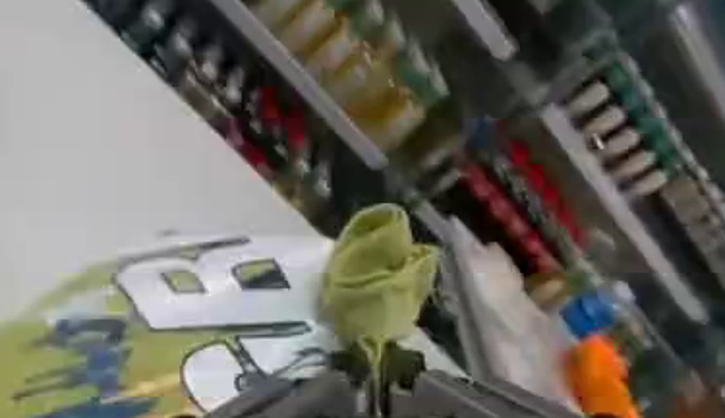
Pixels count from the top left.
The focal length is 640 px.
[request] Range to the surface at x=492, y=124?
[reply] 128.0 cm.
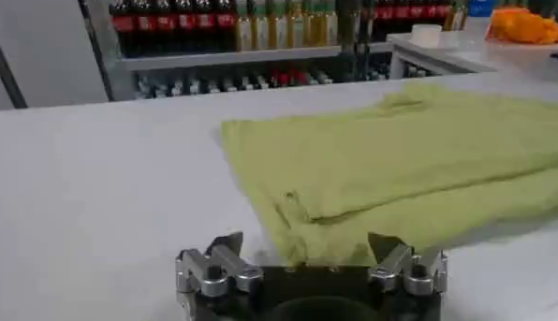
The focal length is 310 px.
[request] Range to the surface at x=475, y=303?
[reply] 19.9 cm.
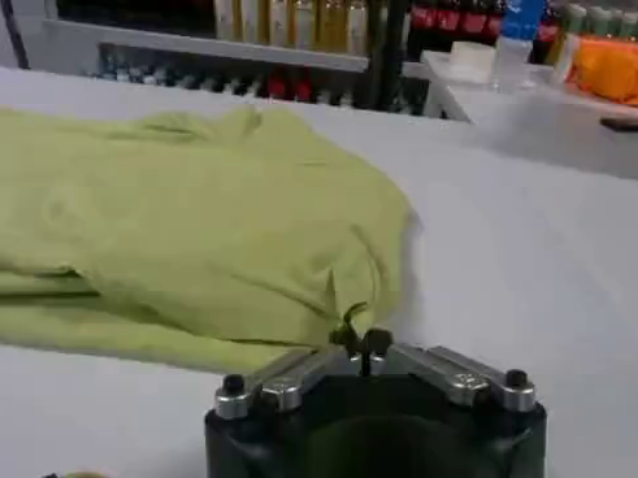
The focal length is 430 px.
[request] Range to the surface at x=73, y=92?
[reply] 54.4 cm.
